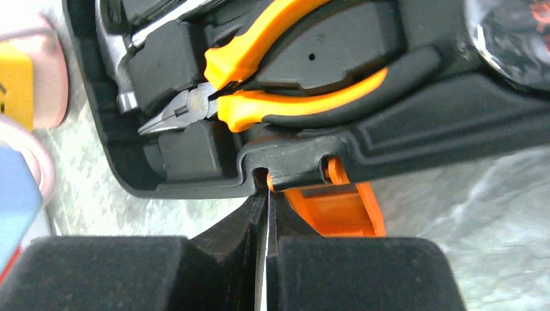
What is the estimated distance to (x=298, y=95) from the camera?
0.375 feet

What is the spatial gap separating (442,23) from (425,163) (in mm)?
43

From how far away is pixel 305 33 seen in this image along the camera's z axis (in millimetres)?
105

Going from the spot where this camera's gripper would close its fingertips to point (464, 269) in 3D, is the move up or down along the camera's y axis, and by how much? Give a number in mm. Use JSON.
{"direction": "down", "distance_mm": 29}

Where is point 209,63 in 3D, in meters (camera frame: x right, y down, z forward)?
(-0.032, -0.041, 0.126)

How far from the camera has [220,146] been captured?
134 mm

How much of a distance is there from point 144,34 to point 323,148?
0.115 m

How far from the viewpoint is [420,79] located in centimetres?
8.8

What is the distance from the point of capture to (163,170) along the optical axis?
17.0cm

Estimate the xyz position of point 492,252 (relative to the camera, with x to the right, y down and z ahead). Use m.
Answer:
(0.083, 0.039, 0.109)

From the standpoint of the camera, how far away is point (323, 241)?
33 millimetres

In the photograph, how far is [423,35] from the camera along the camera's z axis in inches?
3.46

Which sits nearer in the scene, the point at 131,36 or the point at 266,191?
the point at 266,191

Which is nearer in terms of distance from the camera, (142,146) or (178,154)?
(178,154)

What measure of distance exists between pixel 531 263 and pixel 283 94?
0.114 m

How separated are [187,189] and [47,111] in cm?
16.8

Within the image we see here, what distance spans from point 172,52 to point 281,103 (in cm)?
6.5

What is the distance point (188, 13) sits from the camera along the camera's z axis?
13.3 cm

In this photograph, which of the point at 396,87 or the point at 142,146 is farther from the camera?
the point at 142,146

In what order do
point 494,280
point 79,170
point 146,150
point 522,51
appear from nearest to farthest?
point 522,51, point 494,280, point 146,150, point 79,170

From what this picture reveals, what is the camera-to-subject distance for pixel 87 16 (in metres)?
0.173

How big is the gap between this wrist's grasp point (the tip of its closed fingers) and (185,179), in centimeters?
4.5

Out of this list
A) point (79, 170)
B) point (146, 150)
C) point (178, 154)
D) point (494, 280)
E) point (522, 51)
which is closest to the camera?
point (522, 51)

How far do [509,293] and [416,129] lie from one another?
80 millimetres

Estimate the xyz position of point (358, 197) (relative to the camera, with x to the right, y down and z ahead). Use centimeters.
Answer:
(3.4, 1.9, 12.2)

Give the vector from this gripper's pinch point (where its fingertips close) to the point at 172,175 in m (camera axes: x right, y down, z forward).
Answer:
(-0.055, -0.007, 0.008)

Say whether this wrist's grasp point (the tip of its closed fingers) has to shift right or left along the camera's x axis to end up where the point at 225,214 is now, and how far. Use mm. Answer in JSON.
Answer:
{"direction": "left", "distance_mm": 29}
